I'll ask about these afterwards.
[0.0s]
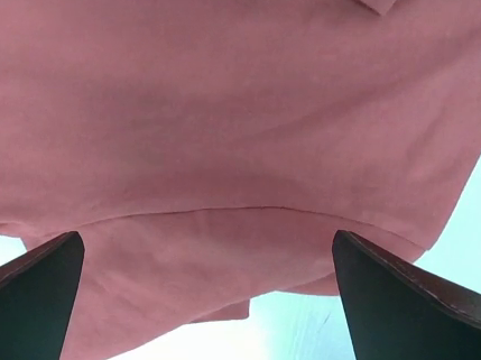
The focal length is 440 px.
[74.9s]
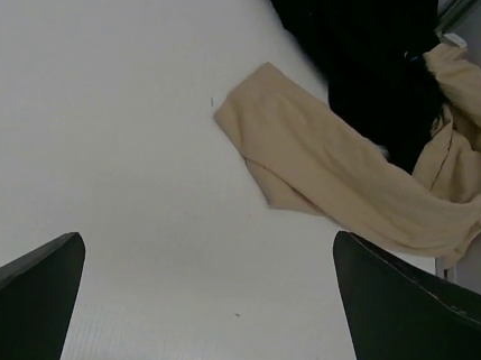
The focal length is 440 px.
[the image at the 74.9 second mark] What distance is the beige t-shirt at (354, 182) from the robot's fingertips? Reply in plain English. Around 0.377 m to the beige t-shirt at (354, 182).
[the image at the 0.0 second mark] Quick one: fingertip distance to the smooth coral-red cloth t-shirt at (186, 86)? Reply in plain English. Around 0.092 m, I'd say.
